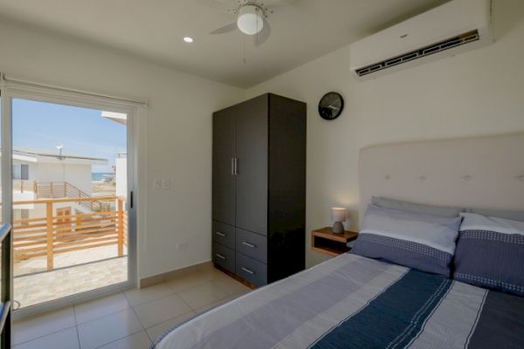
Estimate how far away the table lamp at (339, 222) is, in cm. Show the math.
Edges: (339, 207), (339, 234)
Real size: about 25.6 cm
Size in the image = 234 - 207 = 27 px
Focal length: about 250 px
Depth = focal length * real size / size in the image = 250 * 25.6 / 27 = 237.0 cm
